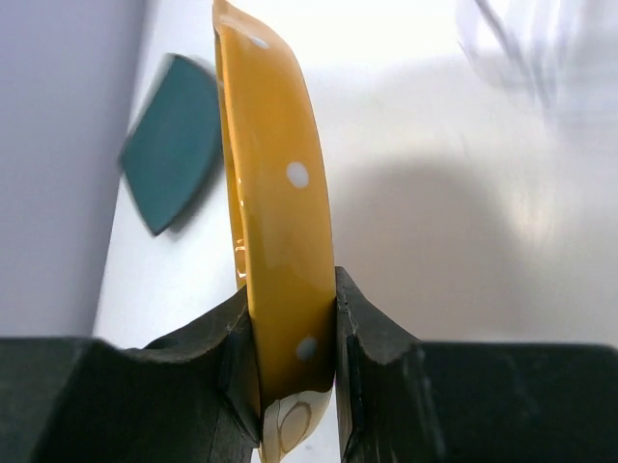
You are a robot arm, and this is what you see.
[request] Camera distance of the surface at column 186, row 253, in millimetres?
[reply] 408 millimetres
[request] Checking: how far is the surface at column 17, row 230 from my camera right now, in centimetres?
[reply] 50.9 centimetres
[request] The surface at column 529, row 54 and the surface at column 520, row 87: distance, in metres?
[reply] 0.022 metres
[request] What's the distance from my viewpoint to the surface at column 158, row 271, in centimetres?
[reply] 43.3 centimetres
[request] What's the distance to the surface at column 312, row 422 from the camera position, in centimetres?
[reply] 11.7 centimetres
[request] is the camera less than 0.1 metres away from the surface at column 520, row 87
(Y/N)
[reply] N
